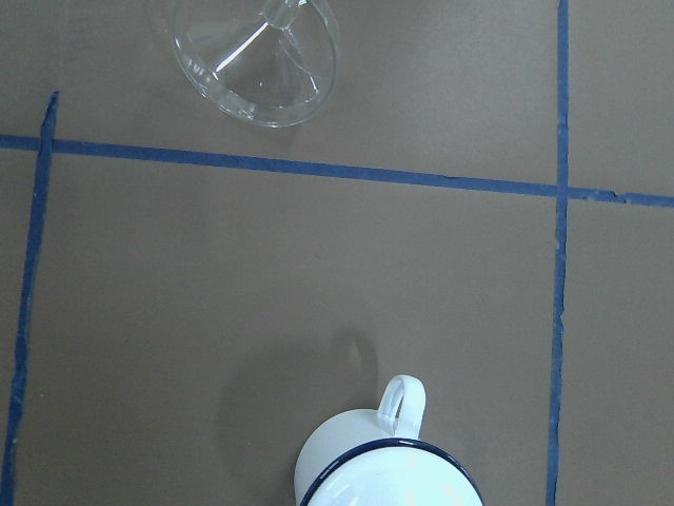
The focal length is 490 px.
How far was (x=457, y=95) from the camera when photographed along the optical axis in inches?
15.56

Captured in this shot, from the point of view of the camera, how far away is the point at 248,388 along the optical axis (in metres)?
0.36

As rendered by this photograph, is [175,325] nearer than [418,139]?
Yes

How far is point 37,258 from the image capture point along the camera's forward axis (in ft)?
1.14

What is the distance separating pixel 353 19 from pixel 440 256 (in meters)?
0.20

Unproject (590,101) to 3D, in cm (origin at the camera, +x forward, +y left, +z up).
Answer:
(41.0, -21.3, 12.9)

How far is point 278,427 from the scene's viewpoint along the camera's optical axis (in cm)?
36.2

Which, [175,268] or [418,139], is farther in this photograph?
[418,139]

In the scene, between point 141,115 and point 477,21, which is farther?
point 477,21

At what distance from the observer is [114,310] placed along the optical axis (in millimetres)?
351

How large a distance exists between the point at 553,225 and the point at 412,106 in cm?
15.0

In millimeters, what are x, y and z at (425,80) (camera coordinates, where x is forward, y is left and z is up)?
(393, -72, 140)

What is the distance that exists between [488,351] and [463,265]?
0.07 metres

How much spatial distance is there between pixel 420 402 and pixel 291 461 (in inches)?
4.60

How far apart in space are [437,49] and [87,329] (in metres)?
0.34

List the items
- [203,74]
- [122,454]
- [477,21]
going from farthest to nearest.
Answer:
[477,21]
[203,74]
[122,454]

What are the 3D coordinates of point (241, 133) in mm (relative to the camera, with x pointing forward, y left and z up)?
(371, 72, 92)

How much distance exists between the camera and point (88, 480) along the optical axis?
342 mm

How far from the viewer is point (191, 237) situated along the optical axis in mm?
361

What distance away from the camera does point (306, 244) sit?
0.37 metres

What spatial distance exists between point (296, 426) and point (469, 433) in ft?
0.44

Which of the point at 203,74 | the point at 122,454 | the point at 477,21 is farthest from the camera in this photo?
the point at 477,21

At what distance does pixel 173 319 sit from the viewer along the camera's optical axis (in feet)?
1.17
